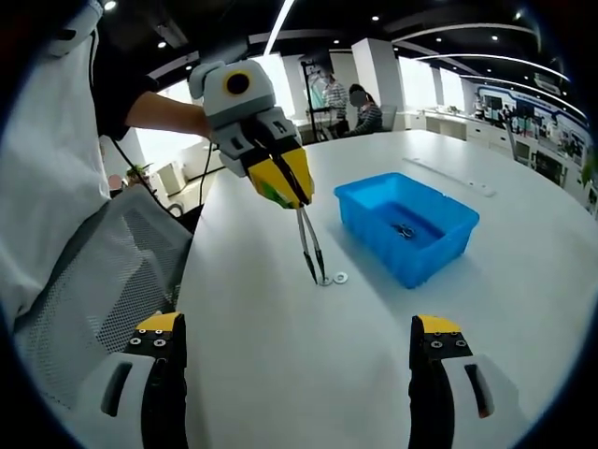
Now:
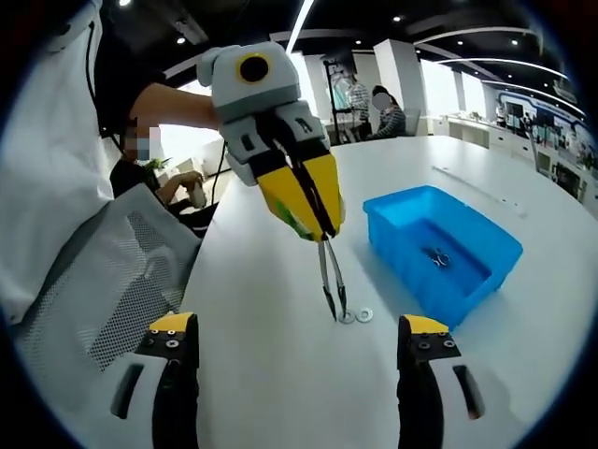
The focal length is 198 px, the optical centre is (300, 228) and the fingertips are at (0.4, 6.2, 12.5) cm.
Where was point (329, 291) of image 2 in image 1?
[309, 254]
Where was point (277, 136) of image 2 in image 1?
[258, 136]
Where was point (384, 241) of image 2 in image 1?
[355, 220]
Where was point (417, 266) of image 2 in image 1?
[385, 238]
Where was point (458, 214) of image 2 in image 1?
[420, 194]
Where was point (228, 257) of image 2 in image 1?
[217, 249]
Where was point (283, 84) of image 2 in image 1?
[261, 94]
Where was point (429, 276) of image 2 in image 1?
[395, 245]
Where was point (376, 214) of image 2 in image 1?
[346, 198]
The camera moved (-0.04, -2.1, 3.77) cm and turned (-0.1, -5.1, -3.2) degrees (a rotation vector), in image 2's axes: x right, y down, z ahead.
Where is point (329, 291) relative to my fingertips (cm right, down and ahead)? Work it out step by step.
Same point in image 1: (309, 254)
Lens distortion: small
Corrected for the turn = (309, 254) rotated by (0.1, 5.1, 3.2) degrees = (325, 255)
Parallax in y = 255 - 291 = -36 px
Pixels from centre = 255 - 228 = 27 px
Depth = (focal length * move down - pixels from centre * move ahead) / parallax = (198 * (-2.1) - 27 * 3.77) / (-36) = (-415.8 - 101.79) / (-36) = -517.59 / (-36) = 14.4 cm
Right of the camera: about 2.2 cm
Down from the camera: about 4.8 cm
From the fingertips = (right, down, depth) - fingertips = (2.2, 4.8, 14.4) - (0.4, 6.2, 12.5) = (1.8, -1.4, 1.9) cm
Between the fingers? no
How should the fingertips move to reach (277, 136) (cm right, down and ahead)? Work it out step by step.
Same point in image 1: (258, 136)
Lens distortion: small
Corrected for the turn = (258, 136) rotated by (0.1, 5.1, 3.2) degrees = (281, 135)
Parallax in x = 281 - 277 = 4 px, too small to triangulate
Depth by eye: about 15.0 cm
Right of the camera: about -1.9 cm
Down from the camera: about -7.7 cm
From the fingertips = (right, down, depth) - fingertips = (-1.9, -7.7, 15.0) - (0.4, 6.2, 12.5) = (-2.3, -13.9, 2.5) cm
Between the fingers? no
